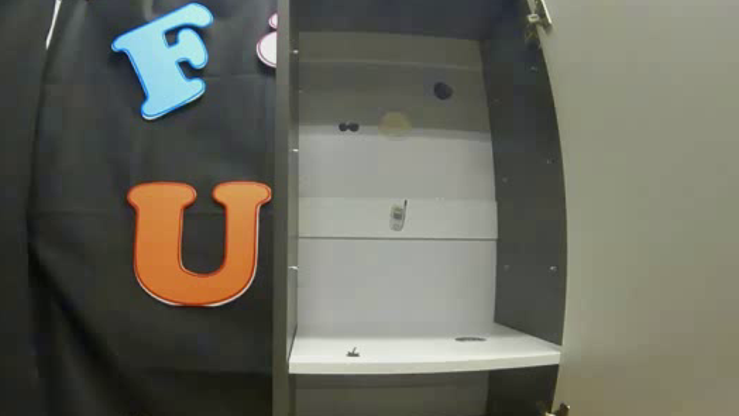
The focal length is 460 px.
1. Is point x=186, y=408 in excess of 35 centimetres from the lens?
Yes.
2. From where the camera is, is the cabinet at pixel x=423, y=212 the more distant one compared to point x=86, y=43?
No.
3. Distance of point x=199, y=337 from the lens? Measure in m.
0.813 metres.
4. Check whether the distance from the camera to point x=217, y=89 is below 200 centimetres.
Yes.
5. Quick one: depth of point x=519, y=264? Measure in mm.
664 millimetres.
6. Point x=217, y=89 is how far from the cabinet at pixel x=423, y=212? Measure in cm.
60.7 centimetres.
